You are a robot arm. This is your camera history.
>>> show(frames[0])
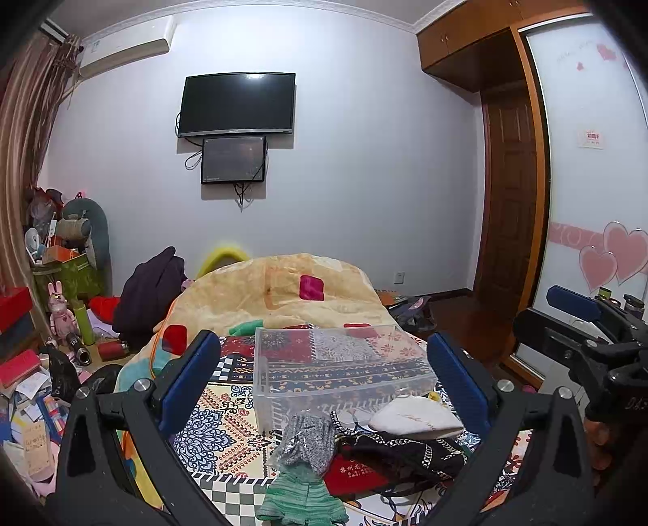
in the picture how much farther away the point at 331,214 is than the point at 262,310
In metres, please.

The gap is 0.913 m.

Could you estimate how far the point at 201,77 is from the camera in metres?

Roughly 1.092 m from the viewpoint.

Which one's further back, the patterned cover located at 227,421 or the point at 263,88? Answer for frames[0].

The point at 263,88 is further.

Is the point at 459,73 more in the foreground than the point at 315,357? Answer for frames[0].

nope

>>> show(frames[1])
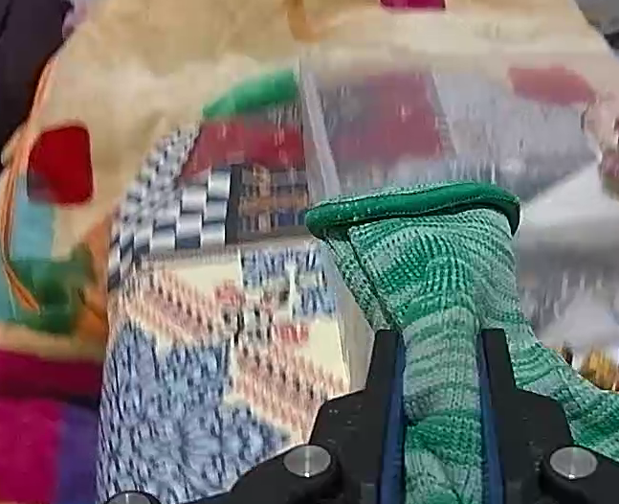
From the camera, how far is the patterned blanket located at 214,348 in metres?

The patterned blanket located at 214,348 sits about 0.264 m away.

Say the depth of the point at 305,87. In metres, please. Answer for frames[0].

It's about 1.362 m away.

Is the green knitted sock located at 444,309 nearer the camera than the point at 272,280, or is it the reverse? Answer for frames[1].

Closer: the green knitted sock located at 444,309

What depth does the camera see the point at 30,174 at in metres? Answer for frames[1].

0.571 m or so.

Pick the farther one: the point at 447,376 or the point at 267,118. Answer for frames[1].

The point at 267,118 is the more distant one.

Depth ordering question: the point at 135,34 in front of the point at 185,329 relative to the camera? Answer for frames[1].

nope

